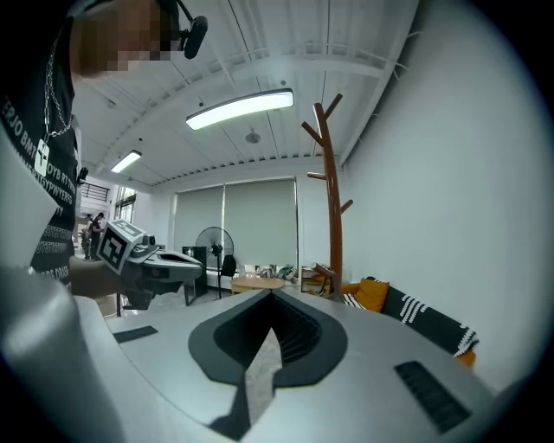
Operator: What is the Euclidean distance between the rack at column 332, row 199 and pixel column 298, row 281?
a: 117 cm b: 232 cm c: 459 cm d: 59 cm
Robot: b
Operator: How far would I have to move to get from pixel column 193, row 146 to pixel column 312, row 141 in a straight line?
a: 212 cm b: 1591 cm c: 813 cm d: 415 cm
Robot: a
Operator: is the rack at column 332, row 199 closer than 20 cm to the camera
a: No b: Yes
Robot: a
Operator: Depth estimate for pixel column 351, row 266, please.
a: 214 cm b: 123 cm
Robot: a
